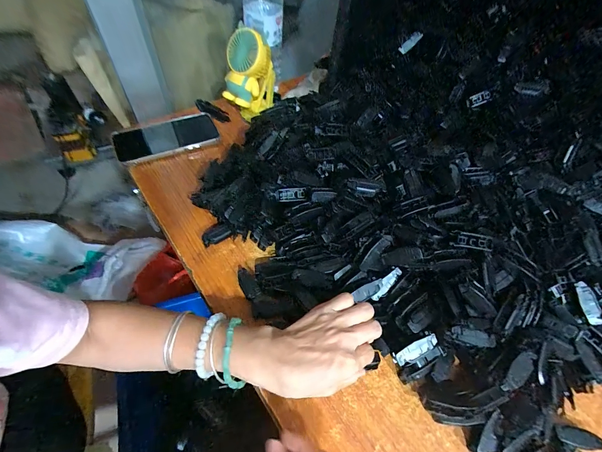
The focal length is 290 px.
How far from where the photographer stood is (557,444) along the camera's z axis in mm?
289

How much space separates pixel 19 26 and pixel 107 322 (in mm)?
1939

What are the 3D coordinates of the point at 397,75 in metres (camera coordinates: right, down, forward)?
(0.165, -0.258, 0.497)

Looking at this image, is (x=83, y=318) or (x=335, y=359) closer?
(x=335, y=359)

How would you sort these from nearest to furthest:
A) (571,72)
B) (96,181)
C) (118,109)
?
1. (571,72)
2. (118,109)
3. (96,181)

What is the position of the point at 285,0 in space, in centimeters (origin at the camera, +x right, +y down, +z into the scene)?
(-2.7, -40.0, 51.4)

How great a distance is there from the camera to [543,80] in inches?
18.15

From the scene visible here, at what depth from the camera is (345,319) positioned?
0.276 meters

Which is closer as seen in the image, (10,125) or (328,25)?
(328,25)

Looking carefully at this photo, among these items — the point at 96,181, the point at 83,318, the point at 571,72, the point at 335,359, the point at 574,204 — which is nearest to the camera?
the point at 335,359

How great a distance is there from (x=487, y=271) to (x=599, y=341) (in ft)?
0.538

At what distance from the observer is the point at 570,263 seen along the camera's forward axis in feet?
1.201

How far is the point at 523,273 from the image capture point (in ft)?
1.070

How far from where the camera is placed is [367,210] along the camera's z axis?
1.167 feet

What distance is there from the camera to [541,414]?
0.300 metres

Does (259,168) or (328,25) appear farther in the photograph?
(328,25)

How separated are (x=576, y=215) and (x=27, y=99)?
2.016m

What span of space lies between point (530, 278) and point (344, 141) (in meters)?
0.280

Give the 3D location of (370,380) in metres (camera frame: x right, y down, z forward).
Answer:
(0.076, 0.170, 0.319)

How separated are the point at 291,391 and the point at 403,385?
14.3 centimetres

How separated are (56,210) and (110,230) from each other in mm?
278

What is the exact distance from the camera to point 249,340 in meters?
0.275

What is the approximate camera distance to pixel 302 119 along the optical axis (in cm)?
46.9
